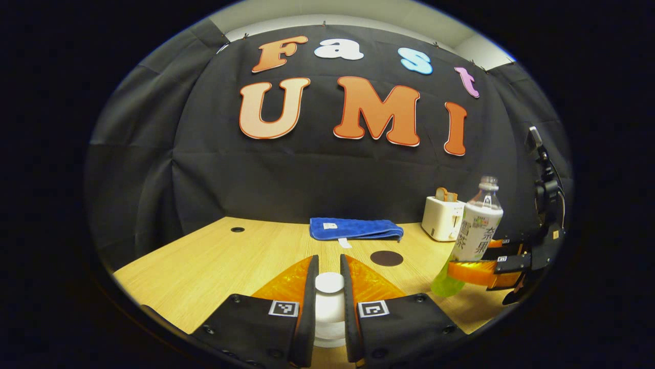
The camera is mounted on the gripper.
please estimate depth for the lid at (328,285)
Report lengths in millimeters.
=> about 92 mm
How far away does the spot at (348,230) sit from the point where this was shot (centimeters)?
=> about 57.5 cm
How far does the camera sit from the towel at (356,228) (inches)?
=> about 22.9 in
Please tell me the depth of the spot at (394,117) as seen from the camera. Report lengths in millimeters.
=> about 581 mm
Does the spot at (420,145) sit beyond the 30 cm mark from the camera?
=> yes
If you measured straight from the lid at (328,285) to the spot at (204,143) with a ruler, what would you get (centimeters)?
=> about 78.0 cm
